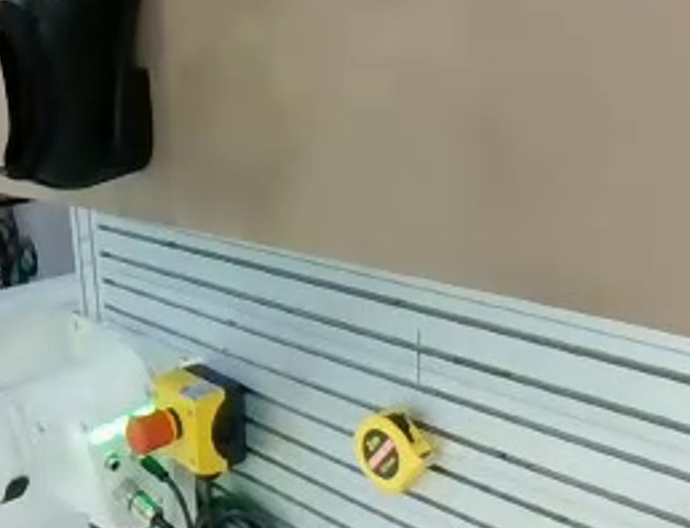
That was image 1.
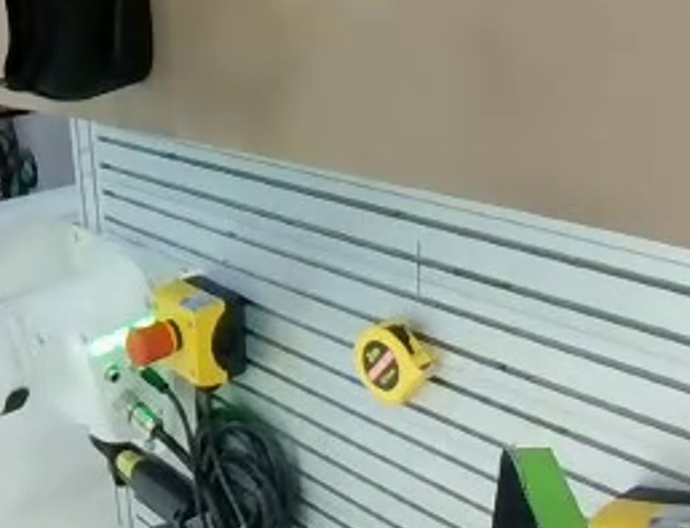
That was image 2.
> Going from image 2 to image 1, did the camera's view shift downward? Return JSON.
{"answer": "no"}
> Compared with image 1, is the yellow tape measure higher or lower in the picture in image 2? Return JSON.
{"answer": "higher"}
